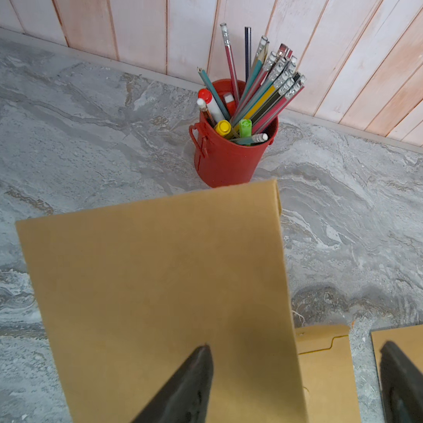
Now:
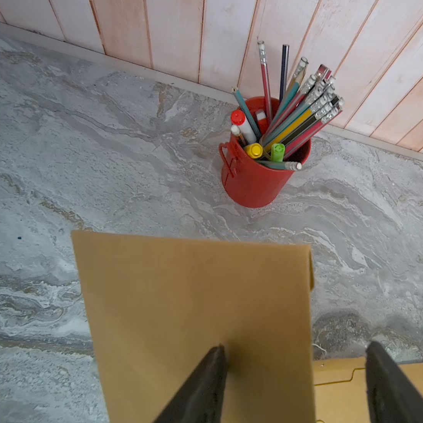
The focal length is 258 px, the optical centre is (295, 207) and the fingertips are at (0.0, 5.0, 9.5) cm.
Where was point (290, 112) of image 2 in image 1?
[255, 90]
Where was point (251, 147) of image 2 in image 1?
[219, 124]
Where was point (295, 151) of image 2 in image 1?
[264, 129]
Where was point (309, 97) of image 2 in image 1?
[272, 74]
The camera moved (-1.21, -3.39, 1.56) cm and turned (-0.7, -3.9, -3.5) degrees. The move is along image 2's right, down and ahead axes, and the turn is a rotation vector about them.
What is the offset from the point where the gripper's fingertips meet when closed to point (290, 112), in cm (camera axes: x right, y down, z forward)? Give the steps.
Same point in image 1: (255, 90)
Lens distortion: small, but non-square pixels can throw off triangulation
Depth by eye ≈ 27.7 cm
Right of the camera ≈ -0.6 cm
Down from the camera ≈ -9.6 cm
Offset = (right, down, depth) − fingertips = (-0.6, -9.6, 27.7) − (0.0, 5.0, 9.5) = (-0.6, -14.6, 18.2) cm
If I closed now, would that point be between the fingertips? no
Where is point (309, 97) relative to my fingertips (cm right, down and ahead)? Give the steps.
Same point in image 1: (272, 74)
Lens distortion: small
Corrected for the turn = (272, 74) rotated by (0.7, 3.9, 3.5) degrees = (298, 70)
Disparity in y = 70 − 97 = -27 px
Pixels from centre = 70 − 207 = -137 px
Depth = (focal length × move down − pixels from centre × move ahead) / disparity = (258 × (-3.39) − (-137) × 1.56) / (-27) = (-874.62 − (-213.72)) / (-27) = -660.9 / (-27) = 24.5 cm
Right of the camera ≈ 1.4 cm
Down from the camera ≈ -9.8 cm
Offset = (right, down, depth) − fingertips = (1.4, -9.8, 24.5) − (0.0, 5.0, 9.5) = (1.4, -14.8, 15.0) cm
If I closed now, would that point be between the fingertips? no
